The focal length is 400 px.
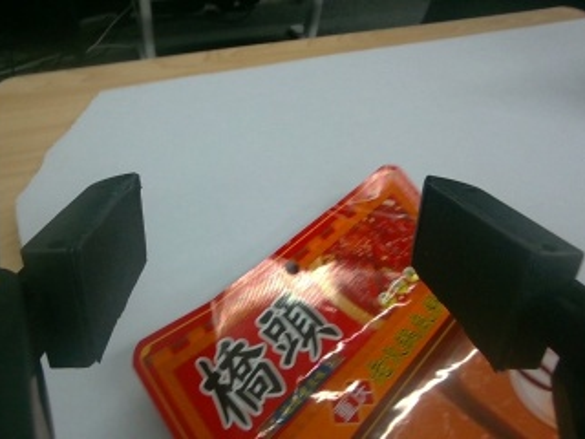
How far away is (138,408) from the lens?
6.06 inches

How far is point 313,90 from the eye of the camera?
0.347 metres

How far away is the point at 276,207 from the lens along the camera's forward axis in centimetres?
24.4

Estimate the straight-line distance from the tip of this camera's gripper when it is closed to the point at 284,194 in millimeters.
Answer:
146

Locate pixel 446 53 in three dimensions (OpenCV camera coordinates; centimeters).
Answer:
(16.2, -17.5, 43.6)

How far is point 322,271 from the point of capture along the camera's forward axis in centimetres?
20.4

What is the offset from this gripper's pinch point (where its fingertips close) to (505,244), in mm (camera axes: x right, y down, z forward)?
(47, 9, -27)

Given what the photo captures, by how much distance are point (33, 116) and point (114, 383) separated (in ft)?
0.796

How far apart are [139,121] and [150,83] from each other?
5.7 centimetres

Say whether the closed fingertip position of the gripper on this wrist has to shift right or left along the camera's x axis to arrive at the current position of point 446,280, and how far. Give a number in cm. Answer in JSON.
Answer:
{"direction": "right", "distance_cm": 4.2}

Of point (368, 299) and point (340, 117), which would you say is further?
point (340, 117)

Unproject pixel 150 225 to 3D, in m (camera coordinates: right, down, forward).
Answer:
(-0.080, 0.004, 0.218)

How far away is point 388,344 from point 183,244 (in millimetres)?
115

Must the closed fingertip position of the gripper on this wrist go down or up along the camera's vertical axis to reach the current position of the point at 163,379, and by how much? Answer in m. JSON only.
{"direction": "down", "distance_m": 0.065}

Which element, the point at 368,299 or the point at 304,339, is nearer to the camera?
the point at 304,339

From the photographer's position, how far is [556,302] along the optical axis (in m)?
0.076

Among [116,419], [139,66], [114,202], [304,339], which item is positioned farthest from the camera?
[139,66]

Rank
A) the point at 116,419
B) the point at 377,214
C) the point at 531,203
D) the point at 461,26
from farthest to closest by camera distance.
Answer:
the point at 461,26 > the point at 531,203 > the point at 377,214 > the point at 116,419

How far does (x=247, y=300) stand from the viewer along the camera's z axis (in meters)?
0.185

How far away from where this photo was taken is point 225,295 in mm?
184

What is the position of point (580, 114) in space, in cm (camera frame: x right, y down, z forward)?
(25.7, -9.5, 38.2)

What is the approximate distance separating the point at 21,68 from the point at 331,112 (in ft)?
5.397

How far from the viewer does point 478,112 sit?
0.359 meters

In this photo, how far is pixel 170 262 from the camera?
0.204 m

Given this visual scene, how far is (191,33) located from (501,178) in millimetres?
1862

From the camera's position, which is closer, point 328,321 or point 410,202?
point 328,321

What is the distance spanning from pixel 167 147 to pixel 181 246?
88mm
